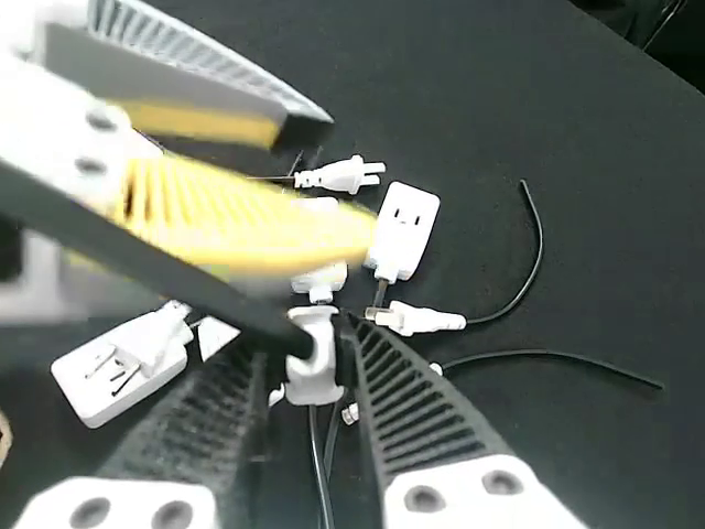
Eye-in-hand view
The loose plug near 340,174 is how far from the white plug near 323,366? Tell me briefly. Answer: I get 17.1 cm.
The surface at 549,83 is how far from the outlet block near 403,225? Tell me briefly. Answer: I get 19.2 cm.
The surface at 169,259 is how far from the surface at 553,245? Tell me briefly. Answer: I get 27.0 cm.
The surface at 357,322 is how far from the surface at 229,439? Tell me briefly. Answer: I get 4.9 cm.
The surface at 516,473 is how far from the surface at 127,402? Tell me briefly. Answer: I get 18.1 cm.
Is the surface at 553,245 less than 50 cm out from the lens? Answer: Yes
